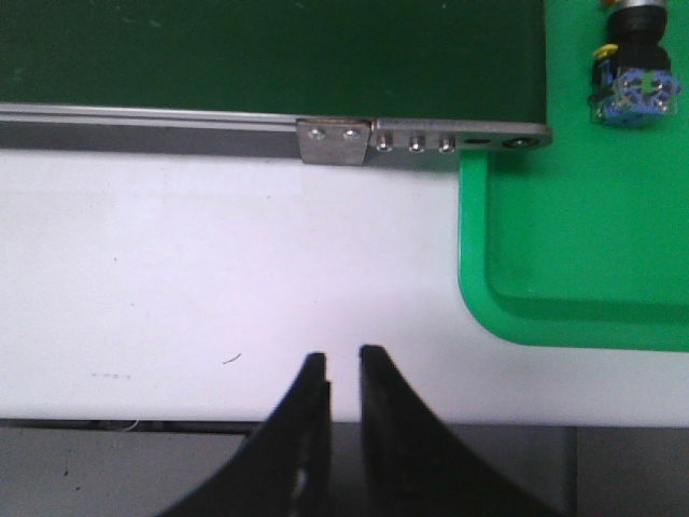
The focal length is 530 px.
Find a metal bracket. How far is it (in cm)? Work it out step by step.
Position in the image: (328, 140)
Opposite edges: (299, 140), (369, 143)
Size in pixels = √((369 - 299)² + (143 - 140)²) = 70 px
True size ≈ 3.3 cm
Distance from the camera = focal length × true size / size in pixels = 530 × 3.3 / 70 = 25.0 cm
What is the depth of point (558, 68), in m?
0.308
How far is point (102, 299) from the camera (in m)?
0.283
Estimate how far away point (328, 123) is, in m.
0.232
